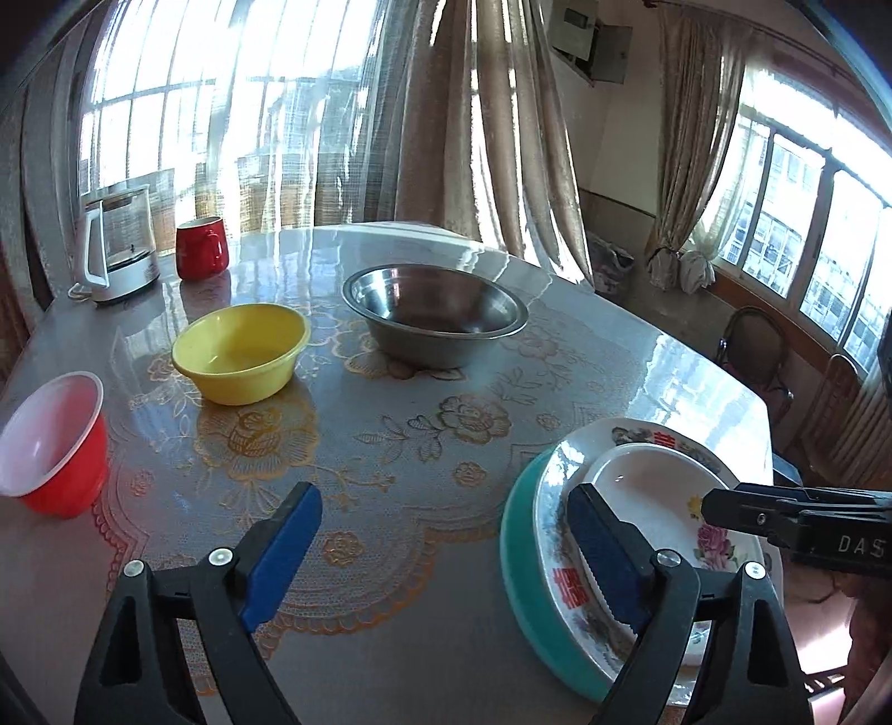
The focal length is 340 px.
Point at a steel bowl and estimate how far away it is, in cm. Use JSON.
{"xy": [435, 312], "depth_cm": 35.5}
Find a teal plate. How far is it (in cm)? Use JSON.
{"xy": [515, 557], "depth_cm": 14.7}
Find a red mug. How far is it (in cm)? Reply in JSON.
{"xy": [202, 248], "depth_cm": 36.7}
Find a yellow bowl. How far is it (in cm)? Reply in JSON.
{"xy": [240, 351], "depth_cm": 26.9}
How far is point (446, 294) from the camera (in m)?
0.35
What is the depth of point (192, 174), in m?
0.61
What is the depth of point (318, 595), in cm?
13.9
